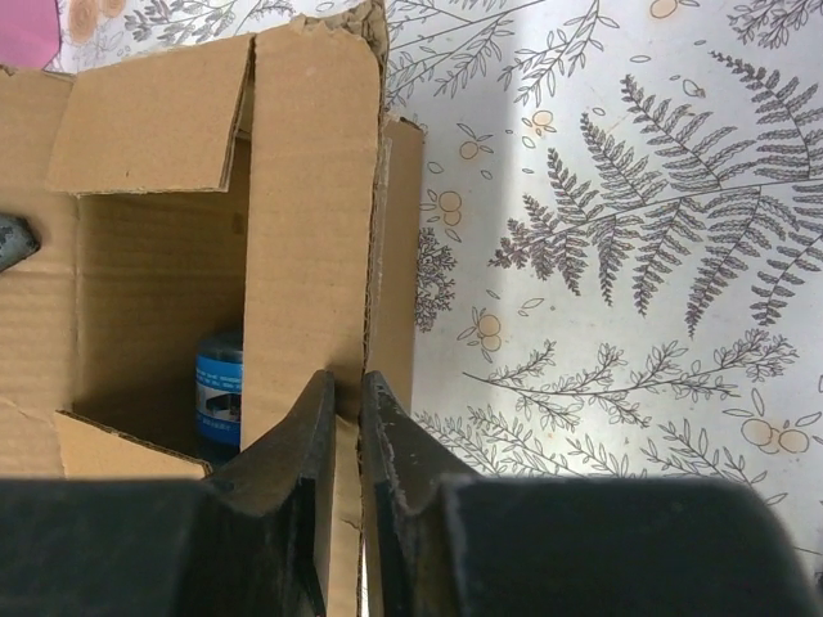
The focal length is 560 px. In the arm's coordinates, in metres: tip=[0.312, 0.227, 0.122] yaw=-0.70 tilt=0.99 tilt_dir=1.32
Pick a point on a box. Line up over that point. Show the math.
Box: pixel (205, 167)
Where the gripper would land: (500, 350)
Offset right in the picture ≈ -0.043 m
Offset up in the picture ≈ 0.062 m
Picture right, in the arm's axes = (cos(yaw), sin(yaw)) = (cos(-0.70), sin(-0.70)) = (0.765, -0.644)
Picture up, in the arm's axes = (-sin(yaw), cos(yaw)) = (0.644, 0.765)
Move = offset right × picture right + offset up × picture up = -0.043 × (0.765, -0.644) + 0.062 × (0.644, 0.765) = (0.007, 0.075) m
Target = tip + move = (0.312, 0.227) + (0.007, 0.075) = (0.319, 0.302) m
Distance to move = √(0.007² + 0.075²) = 0.075 m
Lined up before moving (within 0.02 m)? 0.075 ≥ 0.02, so no
